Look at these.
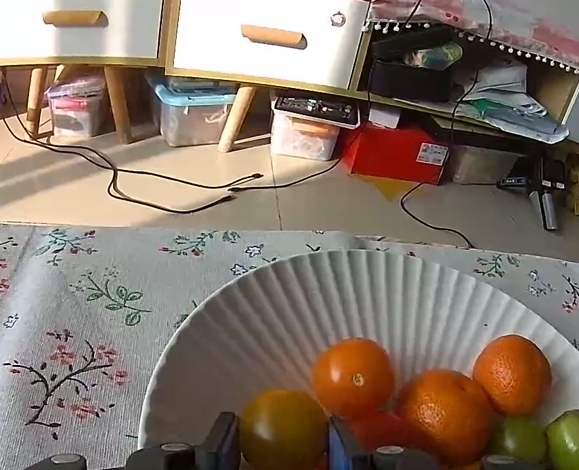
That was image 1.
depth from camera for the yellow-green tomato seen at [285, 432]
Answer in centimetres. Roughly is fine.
about 13 centimetres
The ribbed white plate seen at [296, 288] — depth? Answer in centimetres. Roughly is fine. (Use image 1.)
about 21 centimetres
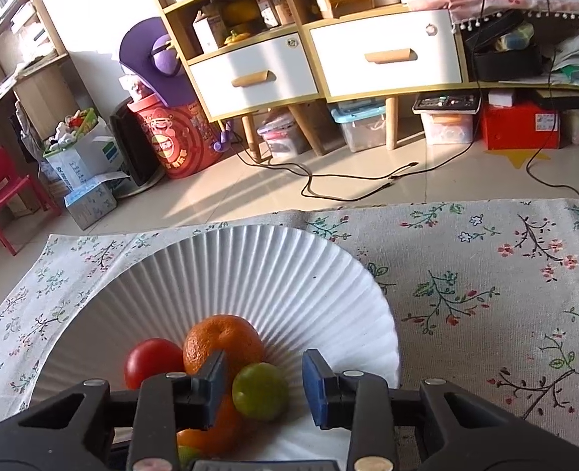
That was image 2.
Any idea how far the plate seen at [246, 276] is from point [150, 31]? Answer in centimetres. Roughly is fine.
about 117 centimetres
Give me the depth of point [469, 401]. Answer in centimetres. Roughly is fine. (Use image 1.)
about 18 centimetres
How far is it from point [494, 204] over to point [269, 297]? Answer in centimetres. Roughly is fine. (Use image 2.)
about 17 centimetres
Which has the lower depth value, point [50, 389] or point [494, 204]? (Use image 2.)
point [50, 389]
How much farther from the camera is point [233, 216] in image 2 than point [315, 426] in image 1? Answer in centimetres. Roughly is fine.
87 centimetres
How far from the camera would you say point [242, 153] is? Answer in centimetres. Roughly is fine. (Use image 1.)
about 110 centimetres
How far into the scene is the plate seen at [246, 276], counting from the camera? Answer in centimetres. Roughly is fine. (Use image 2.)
about 22 centimetres
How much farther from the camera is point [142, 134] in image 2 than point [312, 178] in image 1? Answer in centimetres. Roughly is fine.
22 centimetres
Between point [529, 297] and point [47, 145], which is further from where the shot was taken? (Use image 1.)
point [47, 145]
